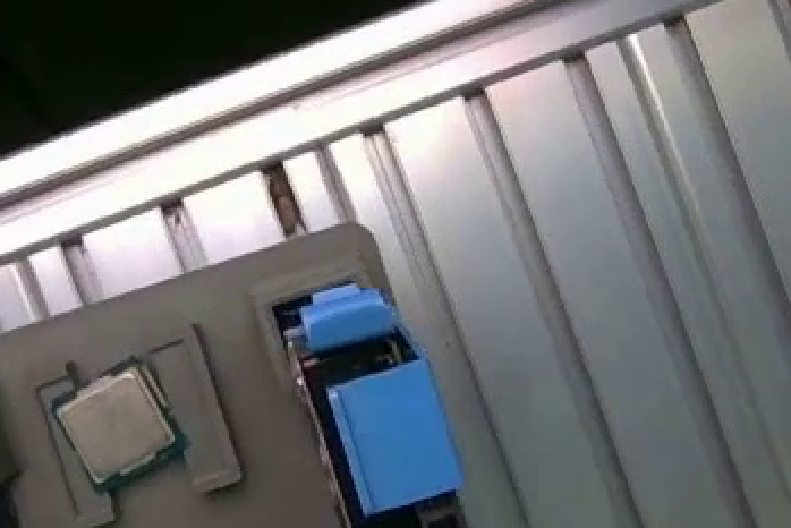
the small silver chip located at x=114, y=420 grasp width:
3.3 centimetres
